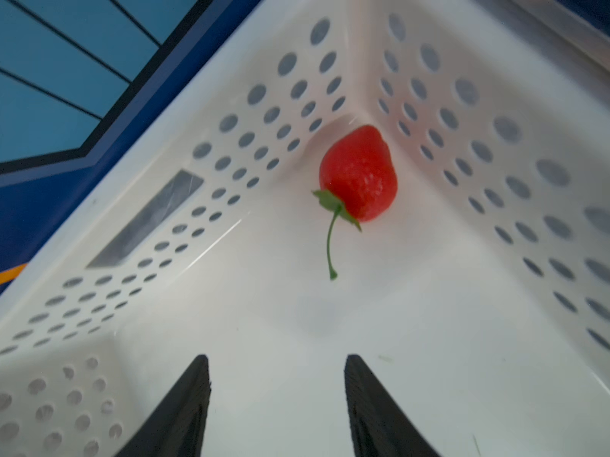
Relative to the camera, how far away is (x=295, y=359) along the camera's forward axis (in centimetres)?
15.2

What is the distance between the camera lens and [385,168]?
0.12 m

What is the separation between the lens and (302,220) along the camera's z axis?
0.15 meters

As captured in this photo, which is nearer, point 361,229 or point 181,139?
point 181,139

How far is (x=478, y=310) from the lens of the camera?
13.3 cm

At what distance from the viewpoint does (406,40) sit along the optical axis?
9.1cm

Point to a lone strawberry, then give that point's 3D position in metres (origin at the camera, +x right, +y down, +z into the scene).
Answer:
(359, 174), at (0.024, -0.023, 0.122)

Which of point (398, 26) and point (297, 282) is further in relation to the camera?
point (297, 282)

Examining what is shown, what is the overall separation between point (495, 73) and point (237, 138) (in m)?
0.09

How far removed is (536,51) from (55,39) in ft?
0.74

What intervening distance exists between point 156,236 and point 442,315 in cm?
14.9

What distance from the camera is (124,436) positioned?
16.0cm

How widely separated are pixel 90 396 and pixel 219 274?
108mm

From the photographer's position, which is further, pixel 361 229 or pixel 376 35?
pixel 361 229

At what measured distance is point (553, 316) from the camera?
123mm

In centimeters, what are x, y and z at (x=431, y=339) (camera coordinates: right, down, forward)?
(6.2, 5.2, 13.7)

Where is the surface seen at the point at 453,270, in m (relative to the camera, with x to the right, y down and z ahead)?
(0.073, 0.019, 0.137)

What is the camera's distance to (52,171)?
19.2 centimetres
